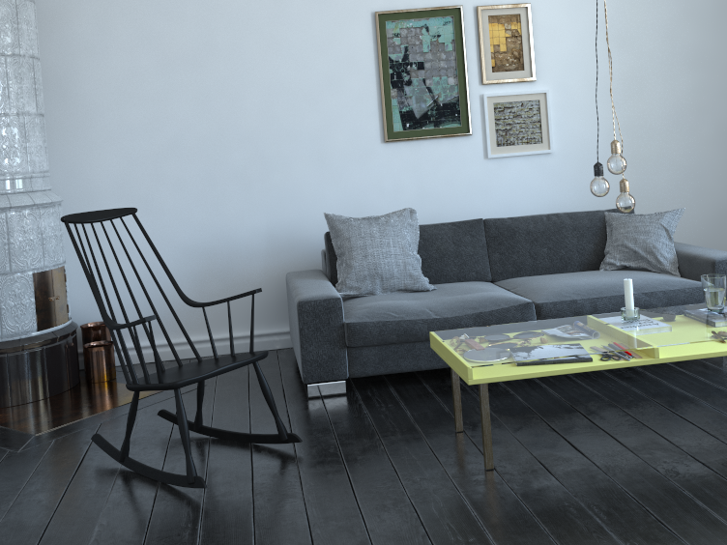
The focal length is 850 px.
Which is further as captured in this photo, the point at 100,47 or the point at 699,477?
the point at 100,47

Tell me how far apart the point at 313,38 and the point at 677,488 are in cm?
333

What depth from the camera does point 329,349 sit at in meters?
4.18

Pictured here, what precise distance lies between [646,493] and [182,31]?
361cm

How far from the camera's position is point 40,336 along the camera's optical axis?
4.53 meters

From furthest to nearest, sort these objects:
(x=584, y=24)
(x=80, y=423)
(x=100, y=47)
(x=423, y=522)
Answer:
1. (x=584, y=24)
2. (x=100, y=47)
3. (x=80, y=423)
4. (x=423, y=522)

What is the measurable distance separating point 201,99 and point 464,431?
2.63 metres

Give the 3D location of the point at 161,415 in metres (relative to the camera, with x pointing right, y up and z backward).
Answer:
(-0.90, -0.63, -3.89)

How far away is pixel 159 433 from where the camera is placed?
3.87 m

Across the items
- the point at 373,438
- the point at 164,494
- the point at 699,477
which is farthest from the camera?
the point at 373,438

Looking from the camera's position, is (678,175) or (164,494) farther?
(678,175)

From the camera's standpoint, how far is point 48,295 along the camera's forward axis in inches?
181

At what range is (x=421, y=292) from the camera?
4.68 meters

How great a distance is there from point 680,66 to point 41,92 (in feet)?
13.0

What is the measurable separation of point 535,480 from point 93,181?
3.21 metres

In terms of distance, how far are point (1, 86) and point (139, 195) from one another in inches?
41.5

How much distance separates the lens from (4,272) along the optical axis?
4396 millimetres

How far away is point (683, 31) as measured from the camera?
5.43 m

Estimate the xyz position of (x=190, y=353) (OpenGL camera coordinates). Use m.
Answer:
(-1.04, -0.48, -5.23)

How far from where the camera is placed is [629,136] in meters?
5.47

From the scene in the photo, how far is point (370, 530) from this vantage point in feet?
9.09

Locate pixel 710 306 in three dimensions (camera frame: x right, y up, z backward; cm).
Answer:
(144, -14, -361)

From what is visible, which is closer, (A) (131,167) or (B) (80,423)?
(B) (80,423)
